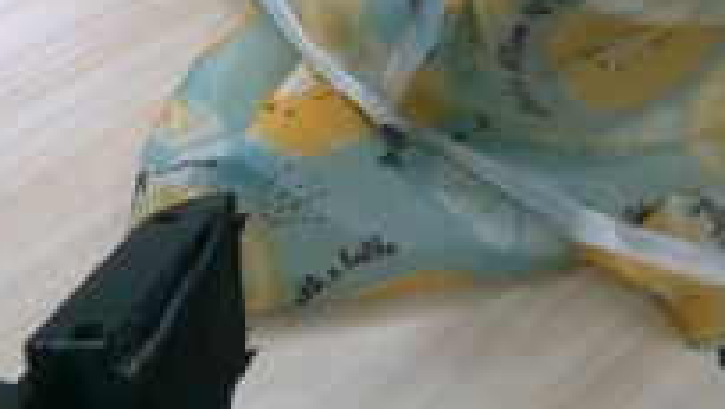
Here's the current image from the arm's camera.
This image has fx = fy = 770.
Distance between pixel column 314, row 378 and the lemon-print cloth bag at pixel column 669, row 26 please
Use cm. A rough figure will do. 11cm
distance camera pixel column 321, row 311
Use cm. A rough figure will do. 19cm
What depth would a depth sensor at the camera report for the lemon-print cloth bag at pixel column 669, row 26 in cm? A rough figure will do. 14cm
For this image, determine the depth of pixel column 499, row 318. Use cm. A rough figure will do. 19cm
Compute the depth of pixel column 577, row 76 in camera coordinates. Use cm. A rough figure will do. 15cm
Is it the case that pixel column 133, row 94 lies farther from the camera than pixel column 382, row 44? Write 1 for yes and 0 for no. 1
